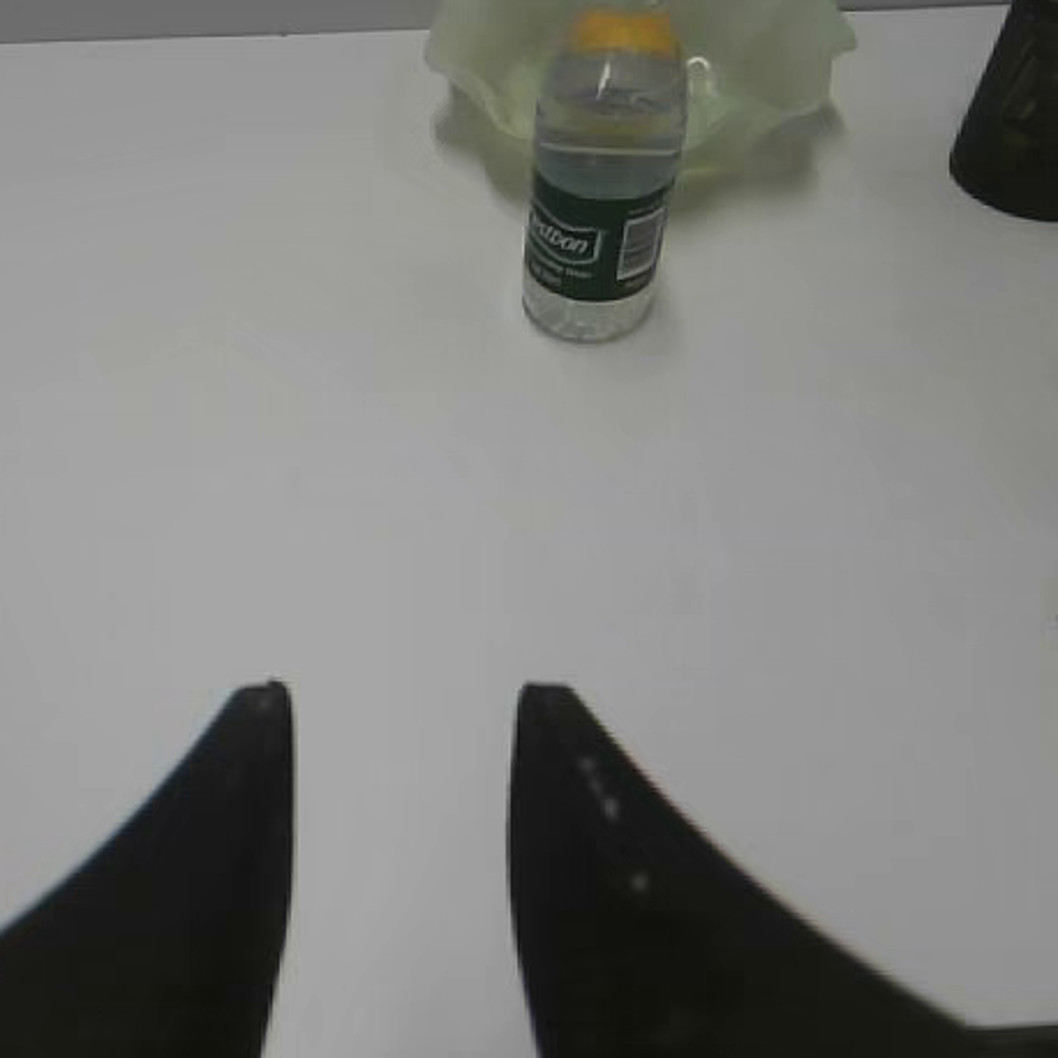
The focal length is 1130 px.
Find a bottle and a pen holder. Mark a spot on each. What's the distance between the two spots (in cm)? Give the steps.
Bottle: at (613, 98), depth: about 42.2 cm
Pen holder: at (1033, 151), depth: about 53.9 cm
Difference in the image plane: about 22.2 cm
Depth difference = 53.9 - 42.2 = 11.7 cm
Distance = sqrt(difference in the image plane^2 + depth difference^2) = sqrt(22.2^2 + 11.7^2) = 25.1 cm
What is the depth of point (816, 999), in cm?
6.6
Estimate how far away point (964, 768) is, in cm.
36.5
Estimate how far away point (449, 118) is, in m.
0.626
